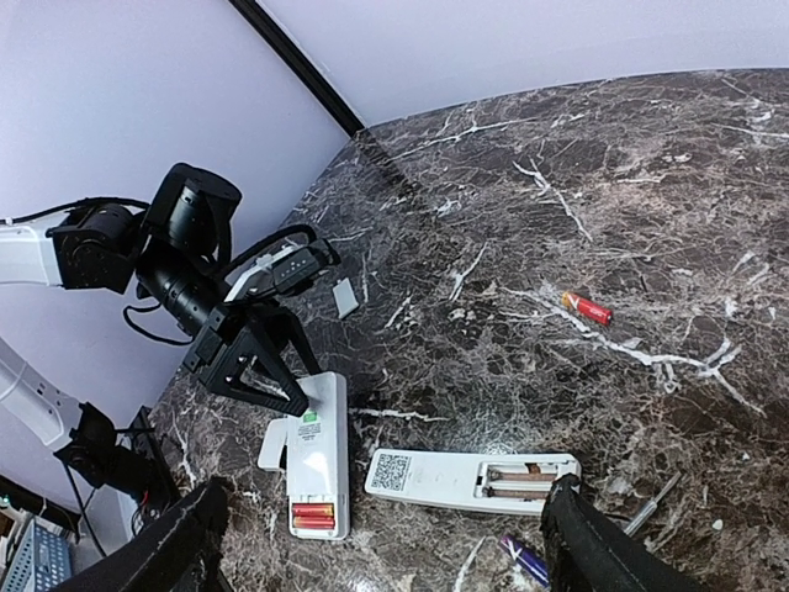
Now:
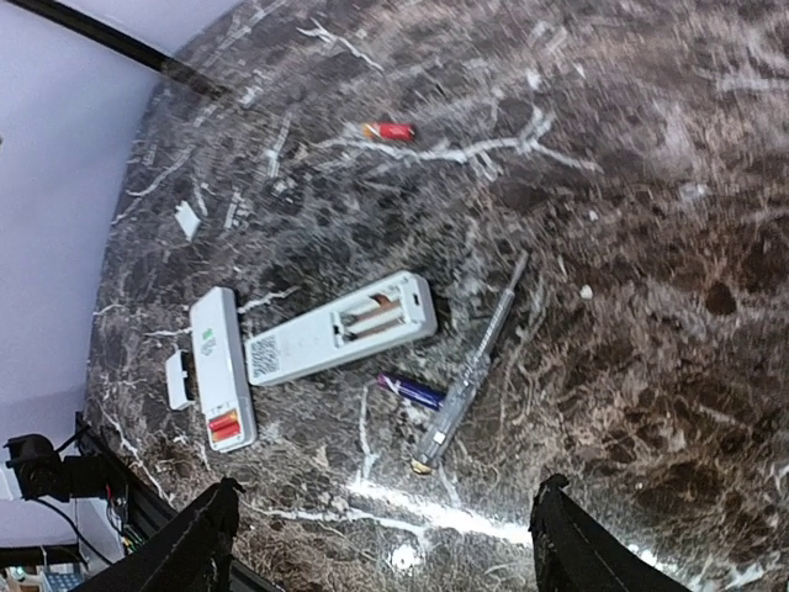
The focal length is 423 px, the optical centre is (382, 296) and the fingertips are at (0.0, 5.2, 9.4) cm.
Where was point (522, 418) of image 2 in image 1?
out of view
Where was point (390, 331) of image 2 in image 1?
[531, 502]
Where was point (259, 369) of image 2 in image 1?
[380, 480]
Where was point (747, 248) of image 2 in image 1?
out of view
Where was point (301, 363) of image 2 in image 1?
[430, 495]
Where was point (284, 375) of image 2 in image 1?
[404, 497]
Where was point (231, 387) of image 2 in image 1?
[331, 481]
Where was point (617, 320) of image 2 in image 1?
[733, 556]
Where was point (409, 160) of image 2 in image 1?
[597, 344]
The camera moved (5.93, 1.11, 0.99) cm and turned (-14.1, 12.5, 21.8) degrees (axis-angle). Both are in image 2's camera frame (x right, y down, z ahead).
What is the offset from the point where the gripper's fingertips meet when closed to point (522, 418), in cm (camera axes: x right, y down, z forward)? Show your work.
Same point in image 1: out of view, so can't triangulate
Depth ~ 20.2 cm
Right of the camera ~ 7.1 cm
Down from the camera ~ 6.2 cm
Offset = (right, down, depth) - fingertips = (7.1, 6.2, 20.2) - (0.0, 5.2, 9.4) = (7.1, 1.0, 10.8) cm
If I closed now, would that point be between the fingertips? no
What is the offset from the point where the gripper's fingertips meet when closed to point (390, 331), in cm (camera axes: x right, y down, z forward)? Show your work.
Same point in image 1: (531, 502)
Lens distortion: too large to triangulate
Depth ~ 23.2 cm
Right of the camera = (x - centre x) * depth / focal length = (390 - 382) * 23.2 / 423 = 0.4 cm
Down from the camera = (y - centre y) * depth / focal length = (331 - 296) * 23.2 / 423 = 1.9 cm
Offset = (right, down, depth) - fingertips = (0.4, 1.9, 23.2) - (0.0, 5.2, 9.4) = (0.4, -3.3, 13.8) cm
If I closed now, would that point be between the fingertips? no
